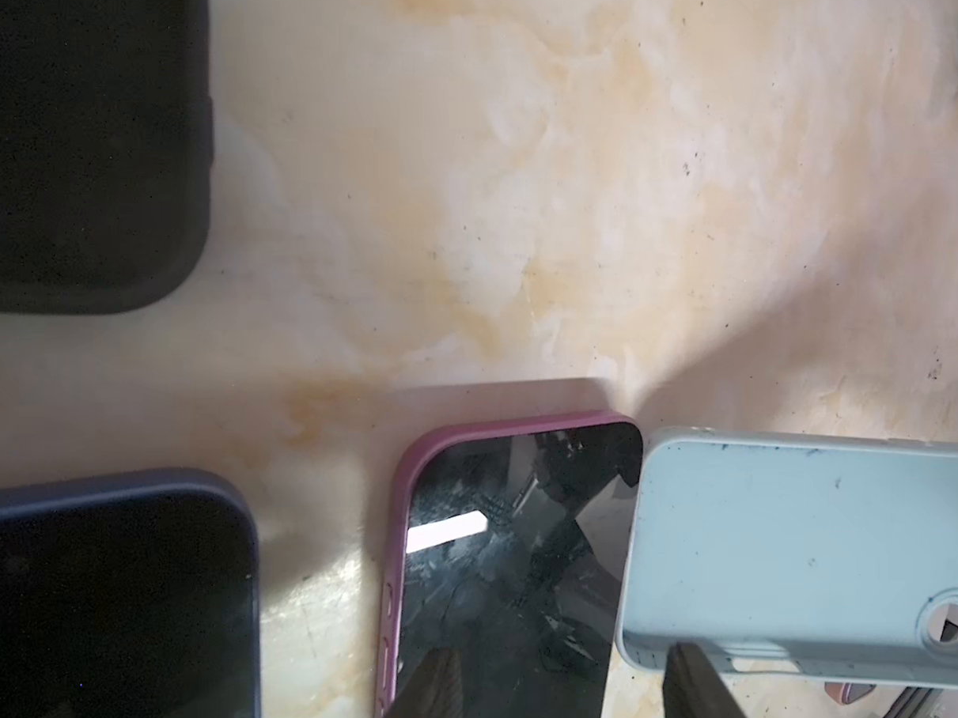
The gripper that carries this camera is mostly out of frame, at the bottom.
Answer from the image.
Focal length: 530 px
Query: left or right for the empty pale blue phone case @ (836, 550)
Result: Right.
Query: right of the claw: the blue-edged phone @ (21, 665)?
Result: No.
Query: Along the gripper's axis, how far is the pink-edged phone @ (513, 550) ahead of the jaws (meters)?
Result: Approximately 0.036 m.
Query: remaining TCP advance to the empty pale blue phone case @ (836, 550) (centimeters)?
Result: Approximately 7.6 cm.
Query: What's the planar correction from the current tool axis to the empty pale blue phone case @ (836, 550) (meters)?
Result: Right: 0.097 m and down: 0.044 m.
